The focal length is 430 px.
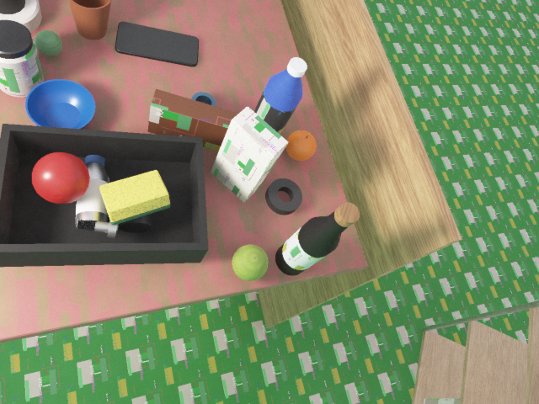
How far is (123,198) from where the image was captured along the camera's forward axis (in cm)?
64.5

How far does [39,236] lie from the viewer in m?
0.671

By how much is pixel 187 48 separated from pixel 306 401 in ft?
4.228

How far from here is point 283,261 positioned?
746mm

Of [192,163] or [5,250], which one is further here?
[192,163]

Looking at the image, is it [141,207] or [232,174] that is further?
[232,174]

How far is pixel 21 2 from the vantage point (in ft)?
2.530

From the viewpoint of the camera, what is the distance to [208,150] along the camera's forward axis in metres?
0.825

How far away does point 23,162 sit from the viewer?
0.708m

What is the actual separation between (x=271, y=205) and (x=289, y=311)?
28.02 inches

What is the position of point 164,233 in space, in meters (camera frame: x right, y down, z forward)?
(-0.177, 0.053, 0.733)

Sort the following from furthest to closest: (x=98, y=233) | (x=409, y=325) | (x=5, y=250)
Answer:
1. (x=409, y=325)
2. (x=98, y=233)
3. (x=5, y=250)

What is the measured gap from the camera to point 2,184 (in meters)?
0.615

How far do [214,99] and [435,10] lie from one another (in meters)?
2.484

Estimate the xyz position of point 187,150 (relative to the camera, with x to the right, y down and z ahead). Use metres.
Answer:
(-0.143, -0.090, 0.757)

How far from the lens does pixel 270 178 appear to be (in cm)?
84.3

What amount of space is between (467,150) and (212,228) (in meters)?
2.015
